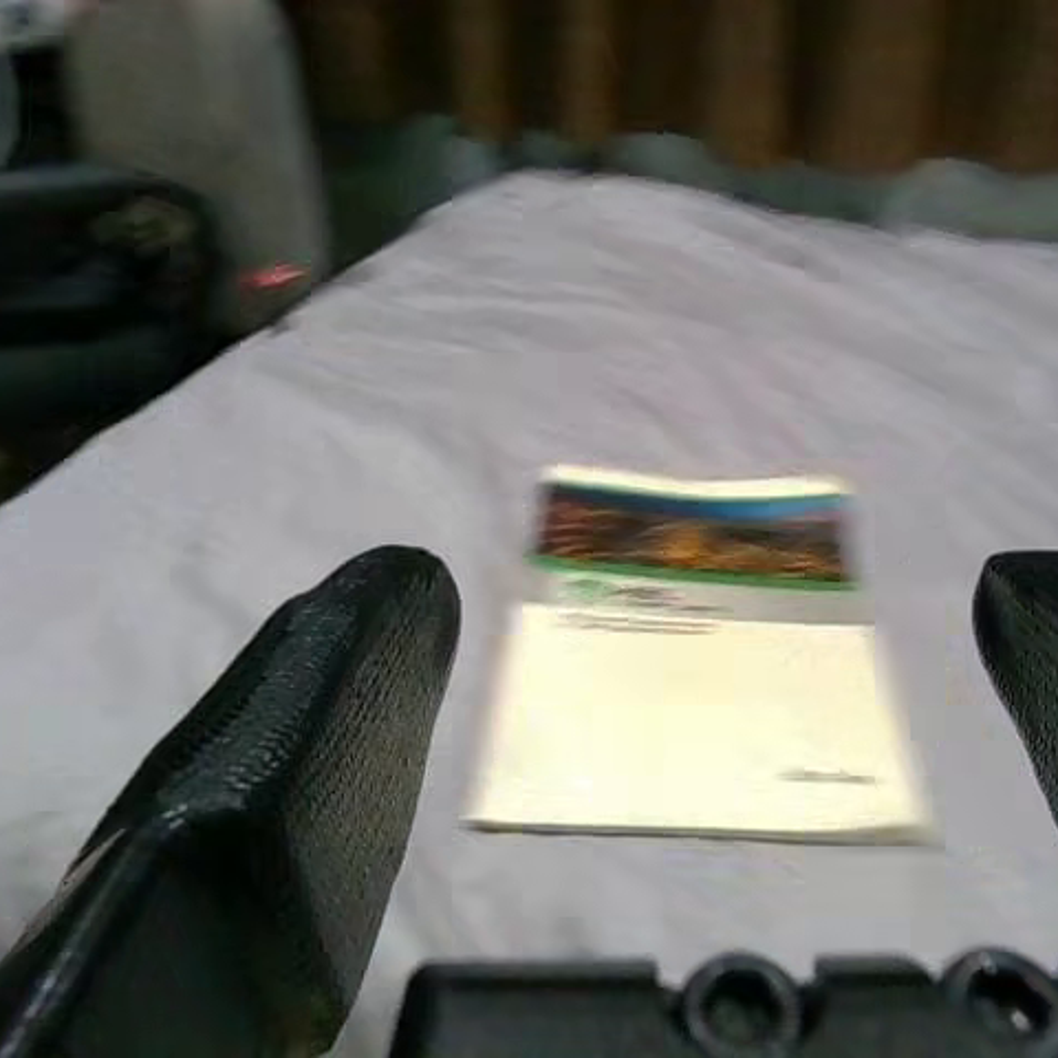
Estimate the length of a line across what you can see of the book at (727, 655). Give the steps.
Actual size ≈ 19.3 cm
Edge pixels: (505, 647), (880, 662)
Apparent size = √((880 − 505)² + (662 − 647)²) = 375 px
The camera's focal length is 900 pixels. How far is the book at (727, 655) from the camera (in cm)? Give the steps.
Depth = focal length × actual size / apparent size = 900 × 19.3 / 375 = 46.3 cm
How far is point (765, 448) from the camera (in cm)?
63.5
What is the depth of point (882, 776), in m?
0.401
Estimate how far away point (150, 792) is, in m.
0.059
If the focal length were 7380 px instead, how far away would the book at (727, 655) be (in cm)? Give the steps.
Depth = focal length × actual size / apparent size = 7380 × 19.3 / 375 = 379.8 cm
